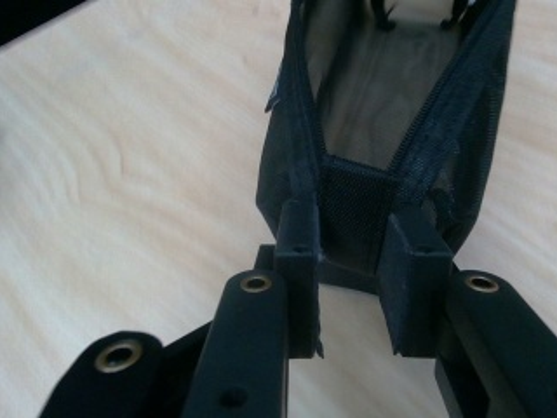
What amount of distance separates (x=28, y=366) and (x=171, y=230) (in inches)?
3.09

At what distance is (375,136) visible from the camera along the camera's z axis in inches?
7.74

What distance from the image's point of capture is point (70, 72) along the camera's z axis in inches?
11.17

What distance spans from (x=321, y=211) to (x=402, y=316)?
0.033 meters

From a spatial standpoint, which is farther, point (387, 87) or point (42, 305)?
point (387, 87)

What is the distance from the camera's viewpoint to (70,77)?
0.280m

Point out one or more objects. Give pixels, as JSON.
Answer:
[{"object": "black mesh zip pouch", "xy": [376, 131]}]

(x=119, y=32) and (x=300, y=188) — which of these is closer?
(x=300, y=188)

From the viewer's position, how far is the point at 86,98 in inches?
10.34

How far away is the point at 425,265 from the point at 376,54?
0.623 feet

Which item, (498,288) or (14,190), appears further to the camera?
(14,190)

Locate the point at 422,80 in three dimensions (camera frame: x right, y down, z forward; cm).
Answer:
(8.3, -7.4, 21.1)

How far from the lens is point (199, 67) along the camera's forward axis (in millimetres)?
262

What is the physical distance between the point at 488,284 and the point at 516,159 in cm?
13.8

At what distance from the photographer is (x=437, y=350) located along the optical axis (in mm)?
76

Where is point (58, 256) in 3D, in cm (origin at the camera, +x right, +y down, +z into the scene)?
(-10.7, 2.3, 19.3)

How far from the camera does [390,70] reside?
219 millimetres

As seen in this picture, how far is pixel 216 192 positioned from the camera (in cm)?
19.8
